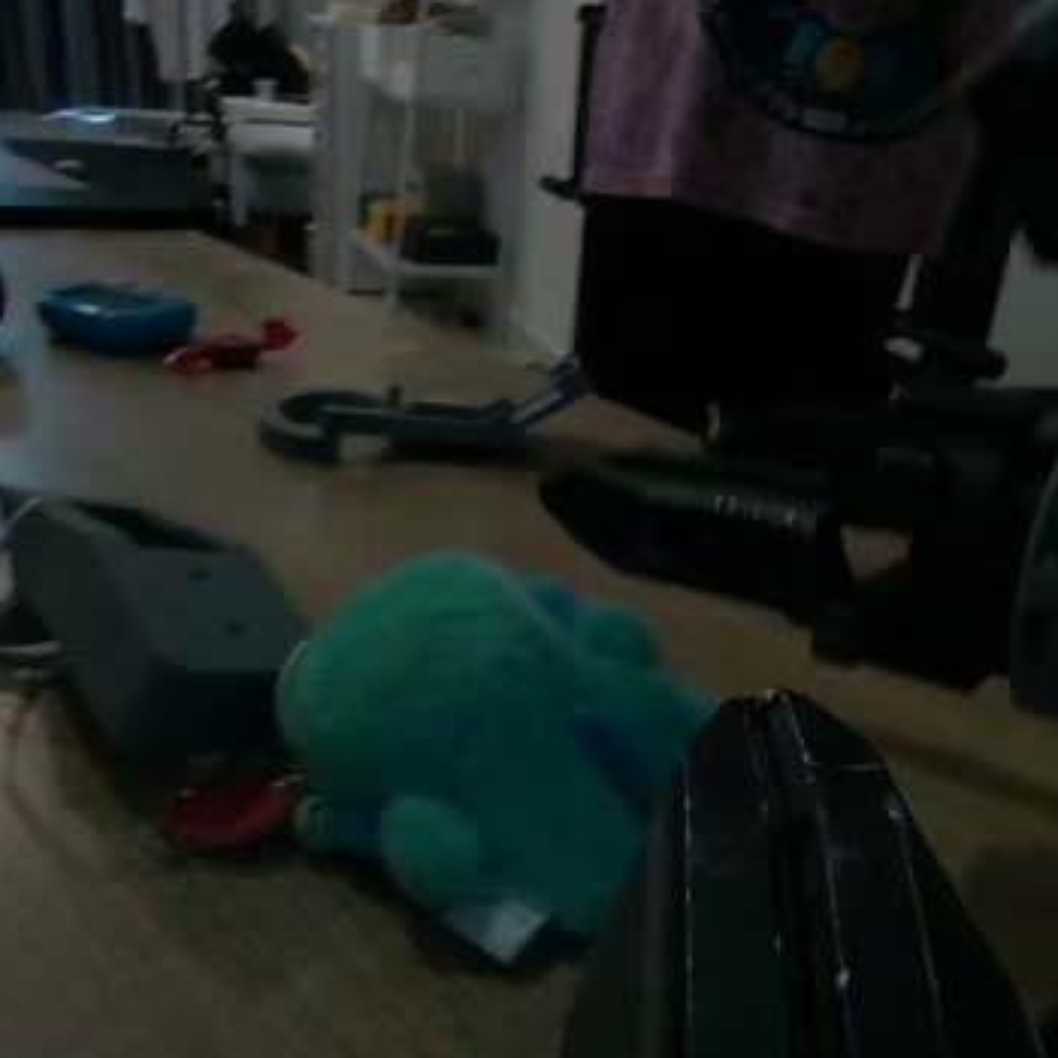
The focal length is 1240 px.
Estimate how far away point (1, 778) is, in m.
0.30
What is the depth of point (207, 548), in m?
0.36
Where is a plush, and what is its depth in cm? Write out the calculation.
Pixel: (476, 726)
Edges: (399, 884), (549, 580)
Size in pixels = sqrt((549 - 399)^2 + (884 - 580)^2) = 339 px
Physical size ≈ 8.4 cm
Depth = focal length * physical size / size in pixels = 1240 * 8.4 / 339 = 30.7 cm
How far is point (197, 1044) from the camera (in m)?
0.23
